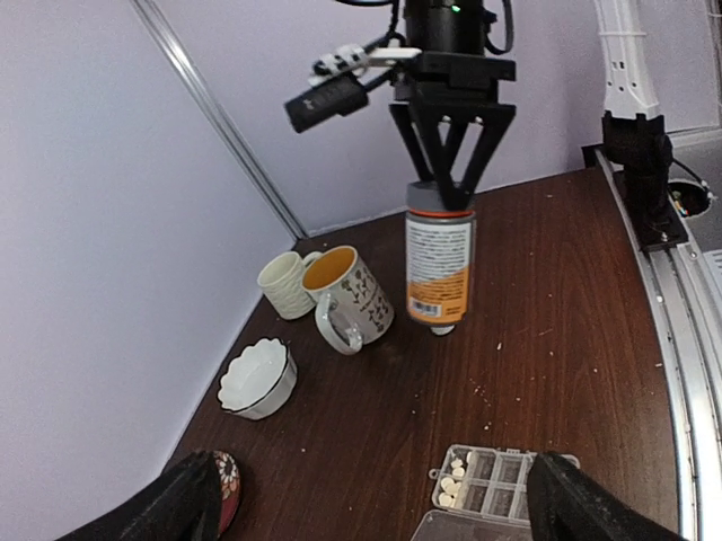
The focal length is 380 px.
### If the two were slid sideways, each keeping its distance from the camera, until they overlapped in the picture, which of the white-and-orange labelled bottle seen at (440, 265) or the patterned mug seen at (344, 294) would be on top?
the white-and-orange labelled bottle

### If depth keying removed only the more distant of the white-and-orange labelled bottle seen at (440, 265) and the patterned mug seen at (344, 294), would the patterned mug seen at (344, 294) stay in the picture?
no

